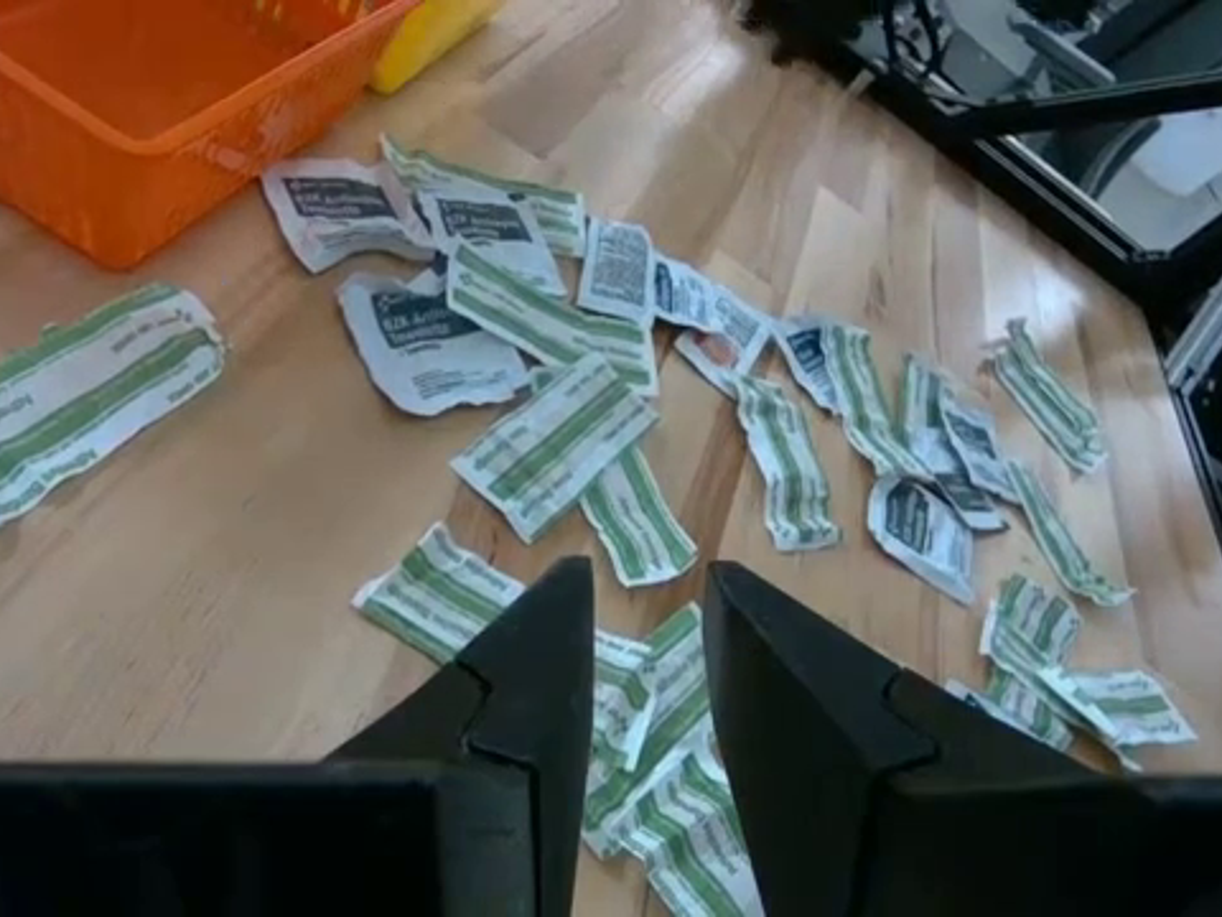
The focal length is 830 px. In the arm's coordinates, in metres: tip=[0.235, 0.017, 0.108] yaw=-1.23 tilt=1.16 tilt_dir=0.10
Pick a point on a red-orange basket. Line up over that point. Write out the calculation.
Red-orange basket: at (100, 164)
Where the gripper would land: (381, 847)
Offset right in the image ≈ -0.106 m
Offset up in the image ≈ 0.118 m
Image right, in the arm's axes = (cos(yaw), sin(yaw)) = (cos(-1.23), sin(-1.23)) = (0.334, -0.942)
Image up, in the arm's axes = (-sin(yaw), cos(yaw)) = (0.942, 0.334)
Move = offset right × image right + offset up × image up = -0.106 × (0.334, -0.942) + 0.118 × (0.942, 0.334) = (0.076, 0.139) m
Target = tip + move = (0.235, 0.017) + (0.076, 0.139) = (0.311, 0.156) m
Length of the move = √(0.076² + 0.139²) = 0.158 m
Lined up to begin with (within 0.02 m)? 0.158 ≥ 0.02, so no
